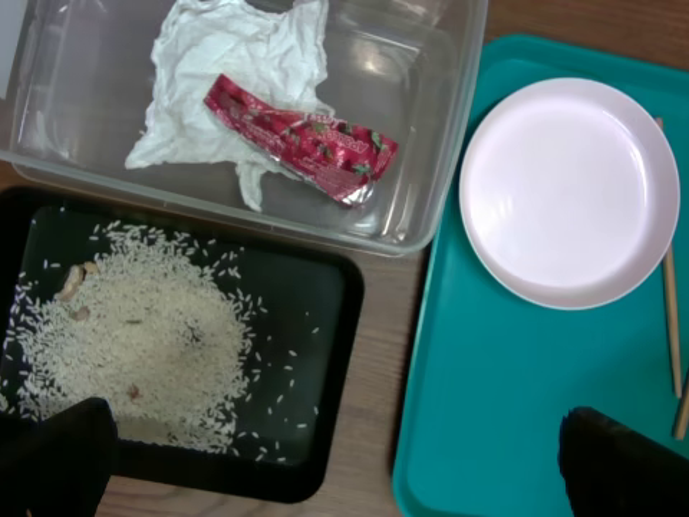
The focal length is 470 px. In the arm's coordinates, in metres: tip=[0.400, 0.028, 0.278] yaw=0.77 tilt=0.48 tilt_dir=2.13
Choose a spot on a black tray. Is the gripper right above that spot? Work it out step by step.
Black tray: at (307, 282)
Going straight down, the gripper lands at: (301, 306)
Offset right in the picture ≈ 0.005 m
Offset up in the picture ≈ 0.020 m
Picture right, in the arm's axes = (cos(yaw), sin(yaw)) = (cos(0.77), sin(0.77)) = (0.718, 0.696)
Picture up, in the arm's axes = (-sin(yaw), cos(yaw)) = (-0.696, 0.718)
Move = offset right · picture right + offset up · picture up = 0.005 · (0.718, 0.696) + 0.020 · (-0.696, 0.718) = (-0.010, 0.018) m
New position = tip + move = (0.400, 0.028) + (-0.010, 0.018) = (0.390, 0.046) m
Distance to move = √((-0.010)² + 0.018²) = 0.021 m
Lined up (within 0.02 m)? 0.021 ≥ 0.02, so no
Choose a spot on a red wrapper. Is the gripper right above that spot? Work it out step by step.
Red wrapper: at (340, 155)
Going straight down, the gripper lands at: (301, 306)
Offset right in the picture ≈ 0.027 m
Offset up in the picture ≈ 0.112 m
Picture right, in the arm's axes = (cos(yaw), sin(yaw)) = (cos(0.77), sin(0.77)) = (0.718, 0.696)
Picture up, in the arm's axes = (-sin(yaw), cos(yaw)) = (-0.696, 0.718)
Move = offset right · picture right + offset up · picture up = 0.027 · (0.718, 0.696) + 0.112 · (-0.696, 0.718) = (-0.059, 0.099) m
New position = tip + move = (0.400, 0.028) + (-0.059, 0.099) = (0.341, 0.127) m
Distance to move = √((-0.059)² + 0.099²) = 0.115 m
Lined up (within 0.02 m)? 0.115 ≥ 0.02, so no
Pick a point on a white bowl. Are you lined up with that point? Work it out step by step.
White bowl: at (570, 180)
Going straight down, the gripper lands at: (301, 306)
Offset right in the picture ≈ 0.225 m
Offset up in the picture ≈ 0.107 m
Picture right, in the arm's axes = (cos(yaw), sin(yaw)) = (cos(0.77), sin(0.77)) = (0.718, 0.696)
Picture up, in the arm's axes = (-sin(yaw), cos(yaw)) = (-0.696, 0.718)
Move = offset right · picture right + offset up · picture up = 0.225 · (0.718, 0.696) + 0.107 · (-0.696, 0.718) = (0.087, 0.233) m
New position = tip + move = (0.400, 0.028) + (0.087, 0.233) = (0.487, 0.261) m
Distance to move = √(0.087² + 0.233²) = 0.249 m
Lined up (within 0.02 m)? 0.249 ≥ 0.02, so no
